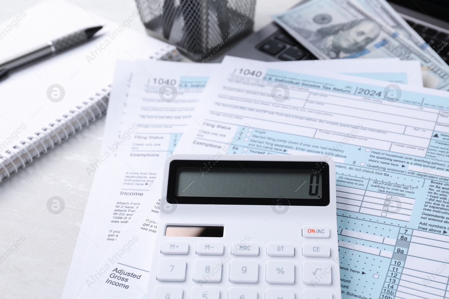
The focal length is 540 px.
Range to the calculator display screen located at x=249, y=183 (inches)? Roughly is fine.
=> 13 inches from the camera.
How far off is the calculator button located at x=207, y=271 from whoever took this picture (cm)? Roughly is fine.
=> About 30 centimetres from the camera.
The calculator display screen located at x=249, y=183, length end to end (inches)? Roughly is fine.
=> It comes to about 4 inches.
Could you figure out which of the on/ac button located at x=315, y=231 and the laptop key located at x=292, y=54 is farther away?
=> It would be the laptop key.
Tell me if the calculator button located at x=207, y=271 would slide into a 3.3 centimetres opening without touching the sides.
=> Yes.
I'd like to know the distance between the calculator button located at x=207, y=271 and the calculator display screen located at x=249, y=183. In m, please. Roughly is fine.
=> I'd say 0.06 metres.
